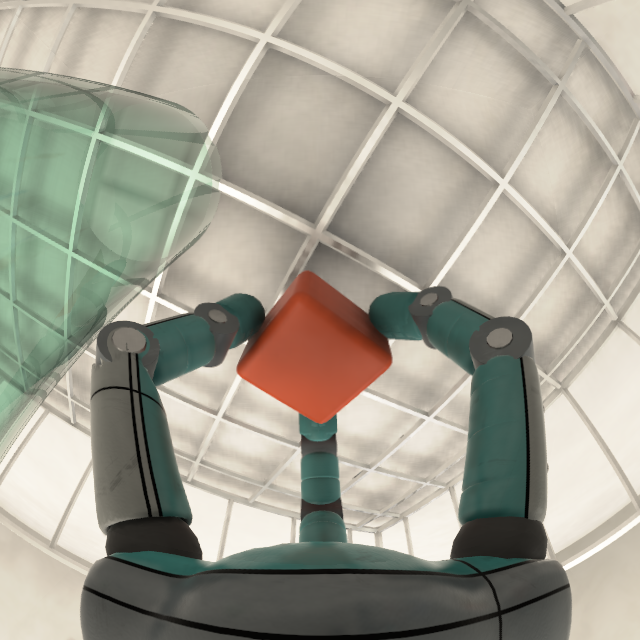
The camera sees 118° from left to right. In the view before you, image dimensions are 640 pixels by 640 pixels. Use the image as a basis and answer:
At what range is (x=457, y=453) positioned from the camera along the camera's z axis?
22.7 centimetres

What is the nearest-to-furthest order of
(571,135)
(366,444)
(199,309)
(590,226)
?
(199,309), (571,135), (590,226), (366,444)

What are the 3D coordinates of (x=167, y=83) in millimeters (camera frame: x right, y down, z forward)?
(-78, -121, 114)

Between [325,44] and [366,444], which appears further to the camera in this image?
[366,444]

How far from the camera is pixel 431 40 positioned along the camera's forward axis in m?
0.09

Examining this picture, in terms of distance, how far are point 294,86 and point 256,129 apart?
1.12 inches

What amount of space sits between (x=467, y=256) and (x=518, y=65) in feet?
0.39

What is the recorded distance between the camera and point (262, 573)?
2.3 centimetres

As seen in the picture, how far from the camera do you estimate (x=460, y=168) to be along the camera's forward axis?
0.449 ft

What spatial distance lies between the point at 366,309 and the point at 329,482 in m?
0.10

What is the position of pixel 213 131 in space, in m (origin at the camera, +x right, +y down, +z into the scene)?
(-0.046, -0.082, 0.112)

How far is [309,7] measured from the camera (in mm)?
96

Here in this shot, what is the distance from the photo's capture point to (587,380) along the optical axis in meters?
0.21

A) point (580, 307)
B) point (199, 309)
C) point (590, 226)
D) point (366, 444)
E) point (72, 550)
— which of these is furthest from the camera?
point (72, 550)

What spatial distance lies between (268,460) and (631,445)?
563mm

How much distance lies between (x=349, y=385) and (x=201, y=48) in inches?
6.85

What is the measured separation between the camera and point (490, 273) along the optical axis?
0.543ft

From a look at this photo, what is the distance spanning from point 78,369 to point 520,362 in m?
0.29

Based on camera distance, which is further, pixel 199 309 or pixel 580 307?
pixel 580 307

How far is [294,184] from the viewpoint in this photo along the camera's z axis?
0.473 ft

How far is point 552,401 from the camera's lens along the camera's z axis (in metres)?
0.20

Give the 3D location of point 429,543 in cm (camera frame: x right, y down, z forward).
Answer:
(17.4, 35.5, 38.5)

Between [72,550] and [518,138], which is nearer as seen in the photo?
[518,138]
